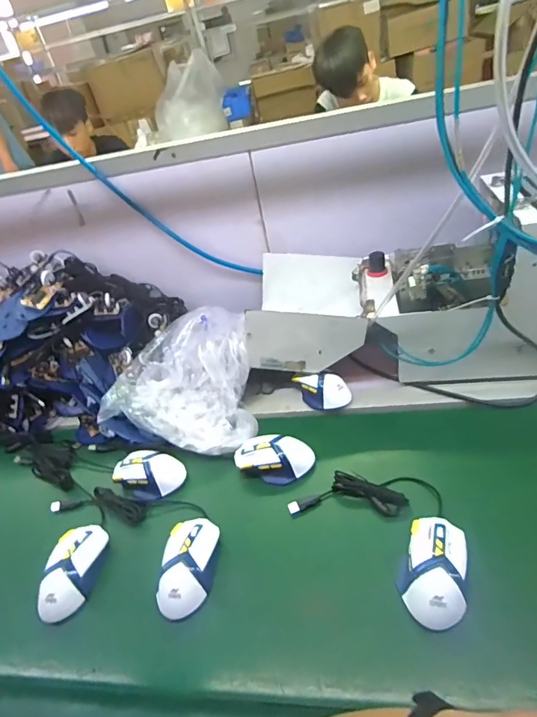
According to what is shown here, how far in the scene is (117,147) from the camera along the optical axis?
2.21 metres

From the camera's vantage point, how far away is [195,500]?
66.8 cm

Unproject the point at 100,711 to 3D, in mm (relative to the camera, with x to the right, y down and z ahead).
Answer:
(-192, 403, 485)

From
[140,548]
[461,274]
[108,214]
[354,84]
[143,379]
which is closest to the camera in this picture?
[140,548]

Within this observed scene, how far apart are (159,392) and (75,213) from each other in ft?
1.46

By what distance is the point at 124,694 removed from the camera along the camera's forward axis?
497 millimetres

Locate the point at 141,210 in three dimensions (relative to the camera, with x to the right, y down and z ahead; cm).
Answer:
(-26.3, -30.6, 87.9)

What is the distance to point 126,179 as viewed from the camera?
0.83m

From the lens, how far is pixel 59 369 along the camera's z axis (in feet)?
2.82

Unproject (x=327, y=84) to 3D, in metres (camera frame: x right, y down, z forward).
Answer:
(0.237, -1.106, 1.711)

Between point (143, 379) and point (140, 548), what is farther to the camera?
point (143, 379)

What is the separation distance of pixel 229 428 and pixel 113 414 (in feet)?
0.68

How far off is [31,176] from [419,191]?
5.378 feet

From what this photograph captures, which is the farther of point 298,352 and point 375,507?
point 298,352

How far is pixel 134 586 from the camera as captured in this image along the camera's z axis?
59.4cm

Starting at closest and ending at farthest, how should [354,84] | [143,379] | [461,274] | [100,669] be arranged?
[100,669], [461,274], [143,379], [354,84]

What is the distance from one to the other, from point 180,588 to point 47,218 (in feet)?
2.59

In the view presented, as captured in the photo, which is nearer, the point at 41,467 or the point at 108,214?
the point at 41,467

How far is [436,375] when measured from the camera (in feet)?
2.45

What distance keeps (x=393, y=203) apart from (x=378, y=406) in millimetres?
379

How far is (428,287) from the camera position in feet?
2.20

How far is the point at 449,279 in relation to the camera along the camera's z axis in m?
0.72

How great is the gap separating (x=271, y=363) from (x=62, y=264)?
0.53 metres
